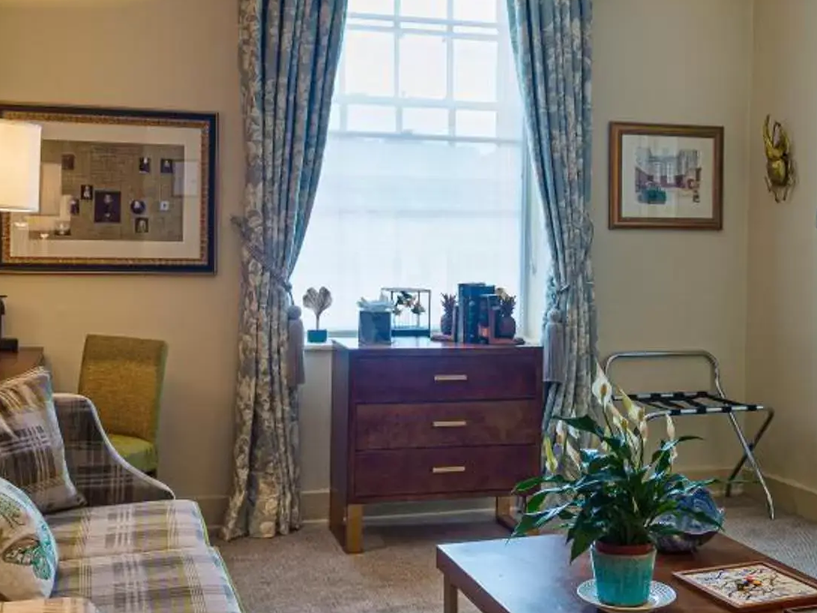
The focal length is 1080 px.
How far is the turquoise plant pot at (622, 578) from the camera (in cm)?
232.6
